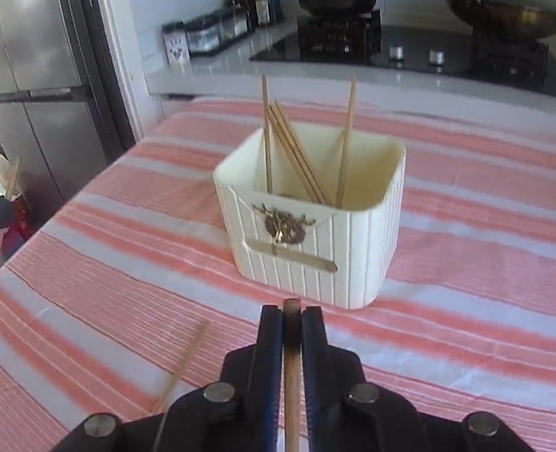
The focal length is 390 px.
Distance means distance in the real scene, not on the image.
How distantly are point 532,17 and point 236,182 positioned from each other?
0.714 meters

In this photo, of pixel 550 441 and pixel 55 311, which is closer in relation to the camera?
pixel 550 441

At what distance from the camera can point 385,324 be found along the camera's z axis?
13.86 inches

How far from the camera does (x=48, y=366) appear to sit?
345mm

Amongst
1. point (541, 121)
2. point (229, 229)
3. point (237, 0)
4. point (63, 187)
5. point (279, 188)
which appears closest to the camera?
point (229, 229)

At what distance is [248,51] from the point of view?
0.917 metres

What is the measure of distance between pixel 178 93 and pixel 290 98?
1.023 ft

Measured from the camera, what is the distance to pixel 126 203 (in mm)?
551

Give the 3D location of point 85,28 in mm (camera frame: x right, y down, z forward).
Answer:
(-461, -463, 750)

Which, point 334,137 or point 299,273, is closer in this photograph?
point 299,273

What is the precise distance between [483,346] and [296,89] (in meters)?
0.588

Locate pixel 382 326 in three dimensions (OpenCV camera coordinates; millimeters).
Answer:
(99, 96, 351)

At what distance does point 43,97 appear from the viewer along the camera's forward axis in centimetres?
102.0

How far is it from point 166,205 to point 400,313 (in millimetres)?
348

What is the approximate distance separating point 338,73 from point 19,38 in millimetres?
980

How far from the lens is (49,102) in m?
1.018

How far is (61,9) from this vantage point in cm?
75.9

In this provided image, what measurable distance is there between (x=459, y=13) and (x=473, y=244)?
61.5 cm

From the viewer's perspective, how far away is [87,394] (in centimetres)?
32.1

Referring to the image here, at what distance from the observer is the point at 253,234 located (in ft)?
1.192

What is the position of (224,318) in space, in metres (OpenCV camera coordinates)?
(-0.055, 0.094, 0.382)

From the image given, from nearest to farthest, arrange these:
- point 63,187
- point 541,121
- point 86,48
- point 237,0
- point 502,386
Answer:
point 502,386, point 541,121, point 86,48, point 237,0, point 63,187

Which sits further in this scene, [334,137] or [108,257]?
[108,257]
